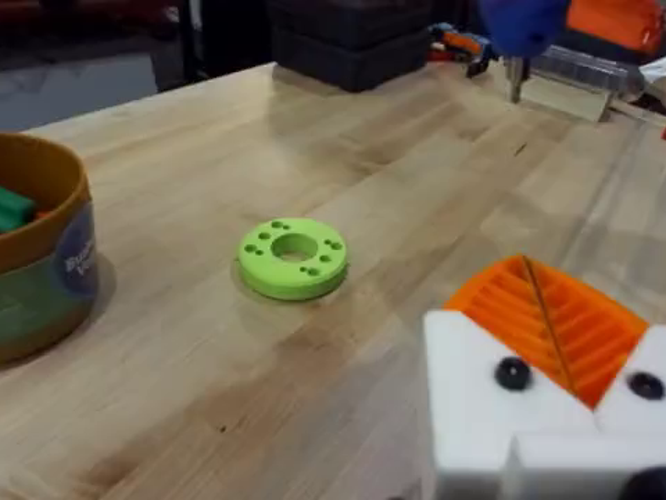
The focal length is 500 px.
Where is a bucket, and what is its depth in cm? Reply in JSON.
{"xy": [31, 265], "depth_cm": 28.3}
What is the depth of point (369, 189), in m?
0.545
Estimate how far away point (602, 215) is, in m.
0.575
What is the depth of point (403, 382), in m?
0.351
